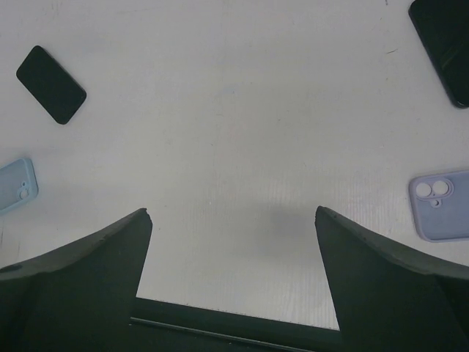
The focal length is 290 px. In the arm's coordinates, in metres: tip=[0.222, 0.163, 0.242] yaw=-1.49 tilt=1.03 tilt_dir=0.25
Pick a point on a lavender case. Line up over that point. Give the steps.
Lavender case: pixel (442, 205)
Going straight down, the gripper lands at: (281, 214)
Error right in the picture ≈ 0.182 m
Error up in the picture ≈ 0.009 m
Picture right, in the arm's axes = (cos(yaw), sin(yaw)) = (cos(-1.49), sin(-1.49)) = (0.081, -0.997)
Picture up, in the arm's axes = (-sin(yaw), cos(yaw)) = (0.997, 0.081)
Move = error right * picture right + error up * picture up = 0.182 * (0.081, -0.997) + 0.009 * (0.997, 0.081) = (0.024, -0.181) m
New position = tip + move = (0.222, 0.163) + (0.024, -0.181) = (0.246, -0.018) m
Distance to move = sqrt(0.024^2 + (-0.181)^2) = 0.183 m
Lined up before moving (within 0.02 m)? 0.183 >= 0.02, so no
